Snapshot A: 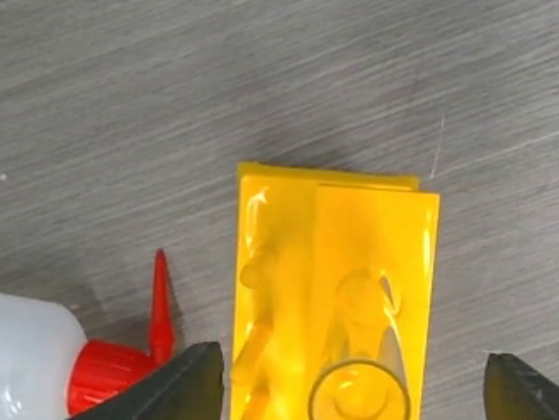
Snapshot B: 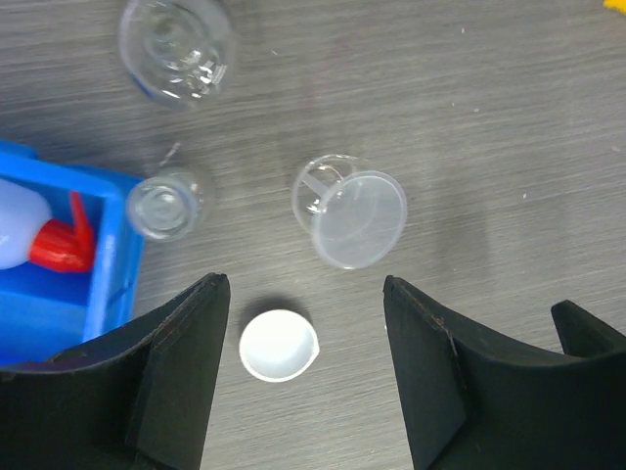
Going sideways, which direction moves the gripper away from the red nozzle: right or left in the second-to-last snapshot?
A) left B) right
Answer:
B
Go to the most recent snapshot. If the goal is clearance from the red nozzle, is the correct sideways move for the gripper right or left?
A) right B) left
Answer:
A
